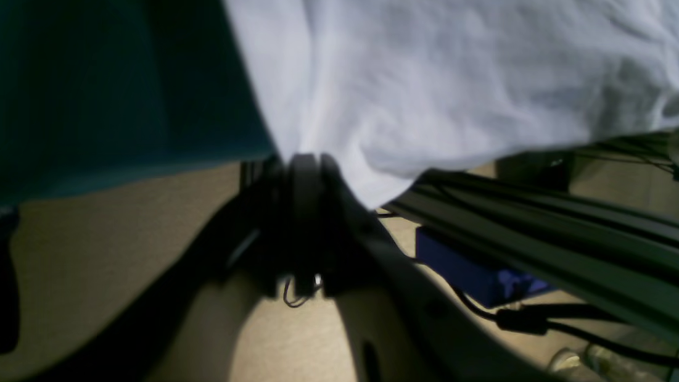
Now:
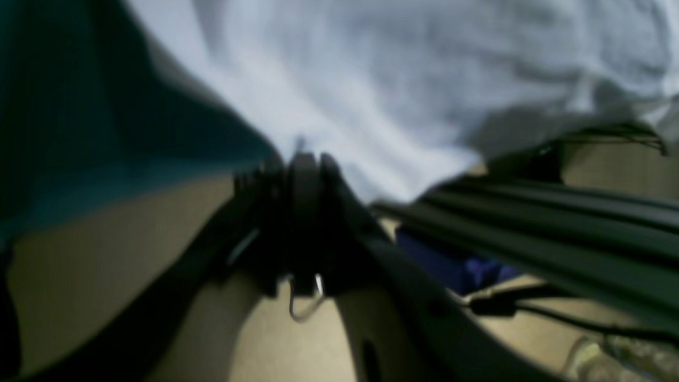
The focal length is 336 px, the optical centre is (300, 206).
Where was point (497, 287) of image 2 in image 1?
[527, 301]
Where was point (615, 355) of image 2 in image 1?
[593, 368]
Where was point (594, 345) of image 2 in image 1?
[575, 356]
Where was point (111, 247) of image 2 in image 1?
[108, 217]
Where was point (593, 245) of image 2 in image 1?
[654, 272]
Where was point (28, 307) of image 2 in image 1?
[16, 271]
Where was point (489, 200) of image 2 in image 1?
[533, 211]
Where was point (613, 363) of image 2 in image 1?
[592, 374]
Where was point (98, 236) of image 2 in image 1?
[94, 205]
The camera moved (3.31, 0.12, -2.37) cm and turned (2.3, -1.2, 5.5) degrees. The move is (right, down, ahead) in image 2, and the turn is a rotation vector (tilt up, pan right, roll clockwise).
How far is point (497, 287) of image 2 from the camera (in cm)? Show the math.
In image 1: (527, 301)
Lens distortion: small
With the camera's turn undone = (527, 301) rotated by (-2.3, 1.2, -5.5) degrees = (549, 294)
Parallax in x = 549 − 497 = 52 px
Pixels from centre = 549 − 300 = 249 px
Depth = (focal length × move right − pixels from centre × move ahead) ÷ parallax = (336 × 3.31 − 249 × (-2.37)) ÷ 52 = (1112.16 − (-590.13)) ÷ 52 = 1702.29 ÷ 52 = 32.7 cm
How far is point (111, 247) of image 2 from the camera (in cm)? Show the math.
In image 1: (108, 217)
Lens distortion: small
With the camera's turn undone = (108, 217) rotated by (-2.3, 1.2, -5.5) degrees = (119, 248)
Parallax in x = 119 − 111 = 8 px, too small to triangulate
Depth by eye ≈ 92.4 cm
